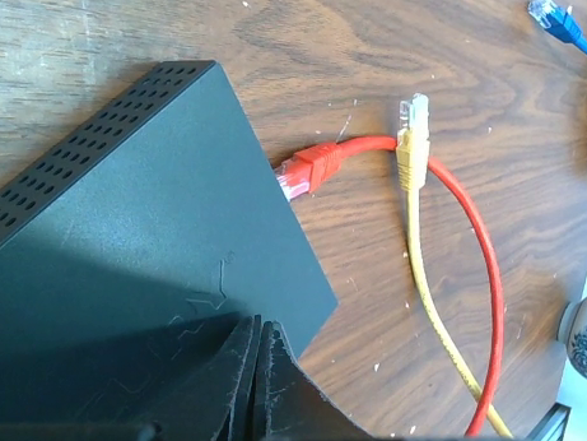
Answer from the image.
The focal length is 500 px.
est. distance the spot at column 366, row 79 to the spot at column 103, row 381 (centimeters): 15.2
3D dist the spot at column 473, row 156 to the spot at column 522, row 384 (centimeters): 31.7
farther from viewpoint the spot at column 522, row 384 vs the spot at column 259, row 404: spot at column 522, row 384
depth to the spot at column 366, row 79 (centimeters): 20.7
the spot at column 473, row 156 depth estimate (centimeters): 29.6
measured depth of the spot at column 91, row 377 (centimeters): 11.4
